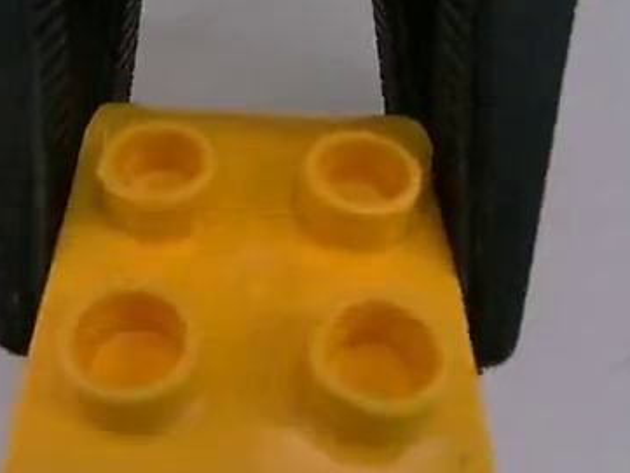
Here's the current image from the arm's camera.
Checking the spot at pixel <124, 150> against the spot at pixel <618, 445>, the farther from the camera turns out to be the spot at pixel <618, 445>.
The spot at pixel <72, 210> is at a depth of 61 mm.
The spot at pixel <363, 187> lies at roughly 70 mm from the camera.
